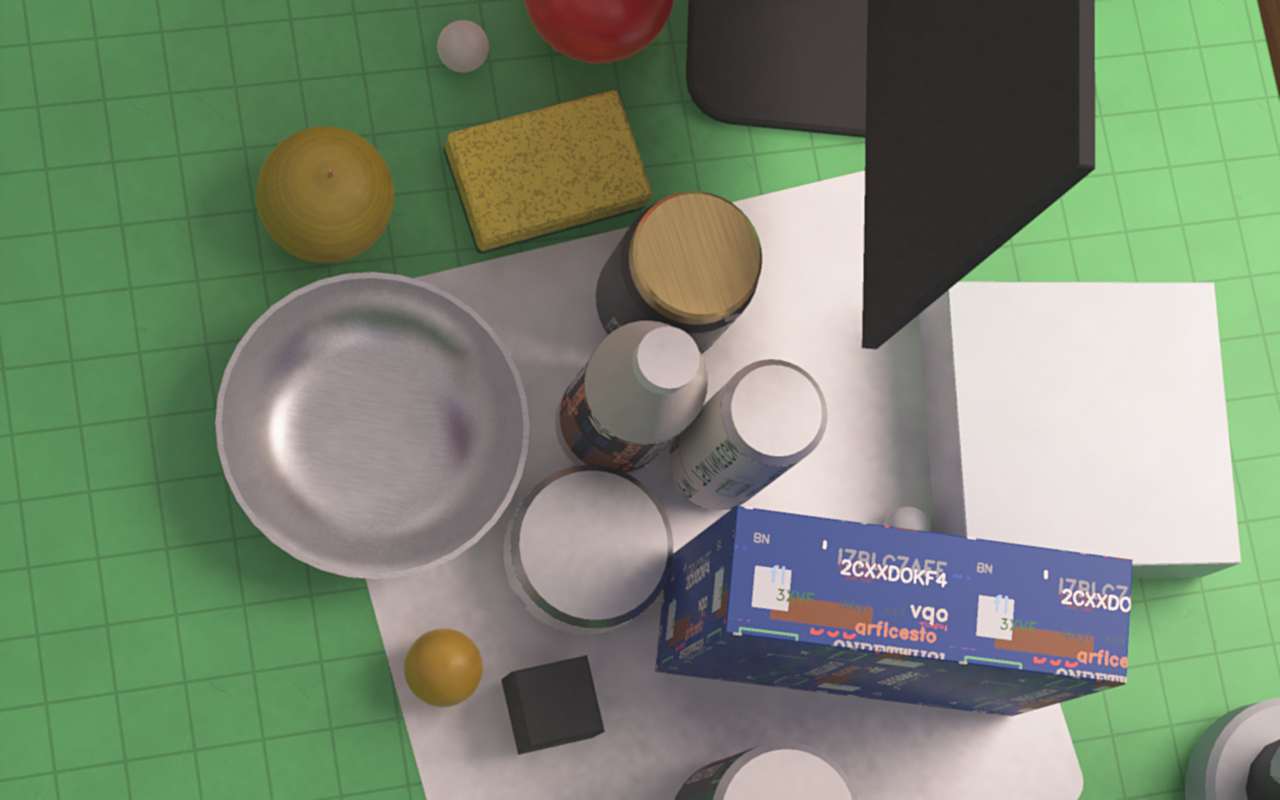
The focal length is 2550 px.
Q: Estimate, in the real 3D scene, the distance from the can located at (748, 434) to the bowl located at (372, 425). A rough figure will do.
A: 0.2m.
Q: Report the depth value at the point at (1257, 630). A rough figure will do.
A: 1.4m.
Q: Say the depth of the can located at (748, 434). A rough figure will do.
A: 1.2m.
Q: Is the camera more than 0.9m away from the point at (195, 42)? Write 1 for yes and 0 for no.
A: 1
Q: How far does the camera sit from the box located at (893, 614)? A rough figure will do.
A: 1.2m.
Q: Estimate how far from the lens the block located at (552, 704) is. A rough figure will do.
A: 1.3m.
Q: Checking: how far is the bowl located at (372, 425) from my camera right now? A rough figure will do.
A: 1.3m.
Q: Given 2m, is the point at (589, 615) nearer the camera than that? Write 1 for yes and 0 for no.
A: 1
